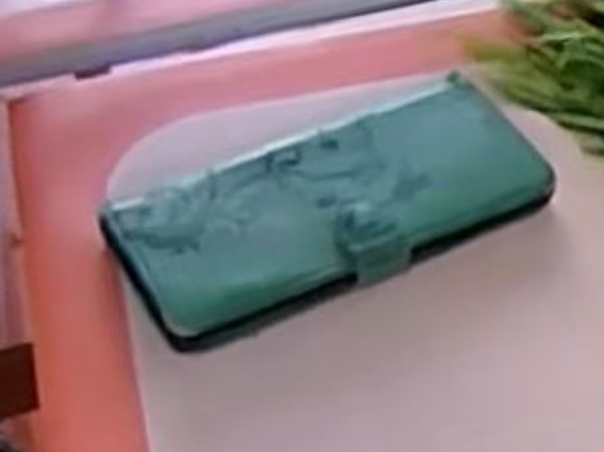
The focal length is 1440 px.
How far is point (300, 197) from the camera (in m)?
0.547
